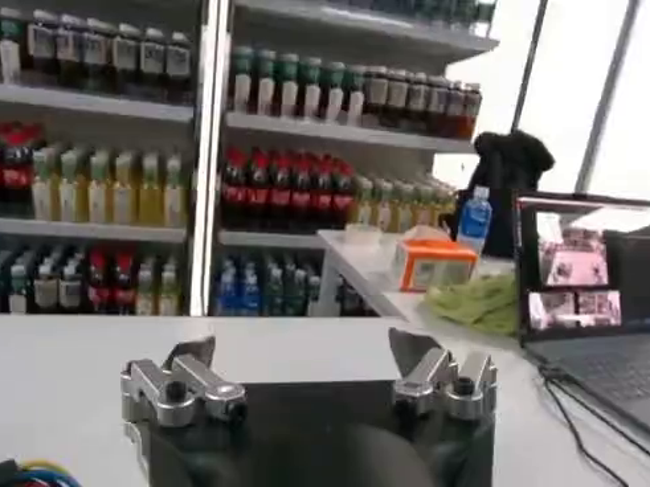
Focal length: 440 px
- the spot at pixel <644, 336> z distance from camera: 79.9 centimetres
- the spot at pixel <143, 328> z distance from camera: 57.3 centimetres
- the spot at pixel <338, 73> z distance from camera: 136.7 centimetres
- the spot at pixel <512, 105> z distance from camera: 208.6 centimetres
